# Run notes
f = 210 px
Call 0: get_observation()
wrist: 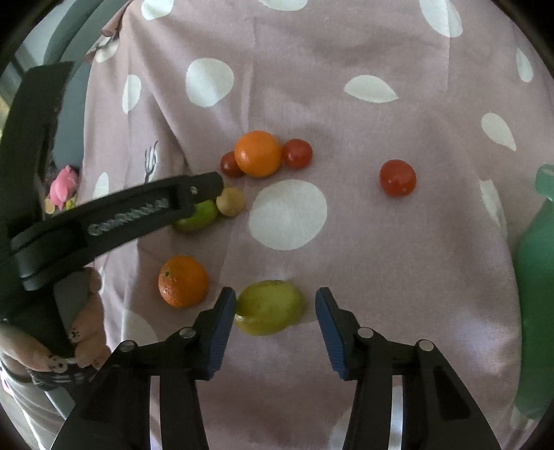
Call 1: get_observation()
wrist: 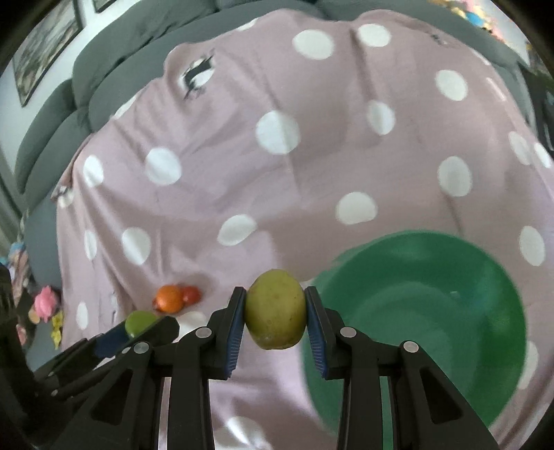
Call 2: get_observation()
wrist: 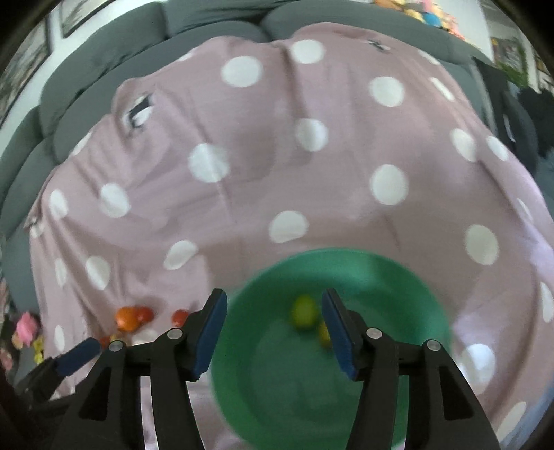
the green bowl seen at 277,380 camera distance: 19 cm
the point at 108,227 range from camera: 33 cm
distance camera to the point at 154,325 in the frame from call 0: 15 cm
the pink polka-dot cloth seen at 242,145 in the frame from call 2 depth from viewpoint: 34 cm
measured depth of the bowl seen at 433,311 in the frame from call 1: 18 cm
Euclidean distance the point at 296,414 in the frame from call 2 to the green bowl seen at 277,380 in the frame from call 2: 4 cm
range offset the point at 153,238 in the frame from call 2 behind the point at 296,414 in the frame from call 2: 20 cm
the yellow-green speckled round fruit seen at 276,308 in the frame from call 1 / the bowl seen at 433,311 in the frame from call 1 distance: 20 cm
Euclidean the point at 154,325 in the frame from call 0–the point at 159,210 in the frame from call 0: 12 cm
